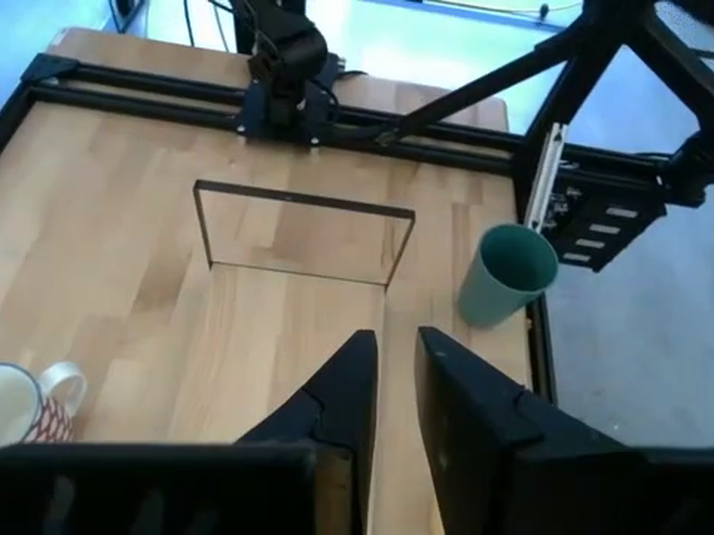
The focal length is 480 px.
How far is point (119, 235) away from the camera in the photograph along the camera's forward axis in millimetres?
590

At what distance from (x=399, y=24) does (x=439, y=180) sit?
2.074 m

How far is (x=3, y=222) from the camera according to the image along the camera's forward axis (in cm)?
57.5

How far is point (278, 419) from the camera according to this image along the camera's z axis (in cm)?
6.5

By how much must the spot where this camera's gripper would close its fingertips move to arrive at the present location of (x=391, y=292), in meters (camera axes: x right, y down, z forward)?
(0.036, 0.011, 0.496)

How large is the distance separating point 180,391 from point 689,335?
185.0 cm

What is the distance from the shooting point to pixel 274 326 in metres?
0.555

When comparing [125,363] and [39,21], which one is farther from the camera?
[39,21]

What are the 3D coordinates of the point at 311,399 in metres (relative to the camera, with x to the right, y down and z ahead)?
(-0.007, 0.020, 0.071)

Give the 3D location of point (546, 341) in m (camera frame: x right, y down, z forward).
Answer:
(0.234, 0.091, 0.599)

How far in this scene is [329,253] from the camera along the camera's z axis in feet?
2.037

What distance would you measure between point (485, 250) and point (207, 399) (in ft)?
1.125

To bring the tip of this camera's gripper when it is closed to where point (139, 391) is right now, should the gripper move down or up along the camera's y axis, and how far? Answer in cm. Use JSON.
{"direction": "down", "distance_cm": 11.1}

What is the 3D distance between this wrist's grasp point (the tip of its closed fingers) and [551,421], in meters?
0.047

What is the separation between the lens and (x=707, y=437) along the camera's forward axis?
5.040 feet

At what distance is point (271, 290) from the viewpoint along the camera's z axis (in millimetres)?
581

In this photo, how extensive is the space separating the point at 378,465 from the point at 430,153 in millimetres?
450

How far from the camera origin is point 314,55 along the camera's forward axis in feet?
2.013

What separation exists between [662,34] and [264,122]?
0.510 m

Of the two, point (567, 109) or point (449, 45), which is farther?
point (449, 45)

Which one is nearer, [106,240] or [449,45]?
[106,240]

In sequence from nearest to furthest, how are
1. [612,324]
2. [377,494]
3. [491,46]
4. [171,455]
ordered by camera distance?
[171,455], [377,494], [612,324], [491,46]

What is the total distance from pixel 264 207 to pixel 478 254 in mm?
295

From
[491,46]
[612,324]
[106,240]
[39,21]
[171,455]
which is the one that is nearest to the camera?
[171,455]

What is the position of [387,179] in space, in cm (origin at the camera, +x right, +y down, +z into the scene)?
(4.4, -12.8, 70.2)

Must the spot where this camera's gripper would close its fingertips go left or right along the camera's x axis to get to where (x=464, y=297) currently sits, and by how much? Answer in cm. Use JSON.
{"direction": "right", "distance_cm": 12.1}

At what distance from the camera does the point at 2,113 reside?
643mm
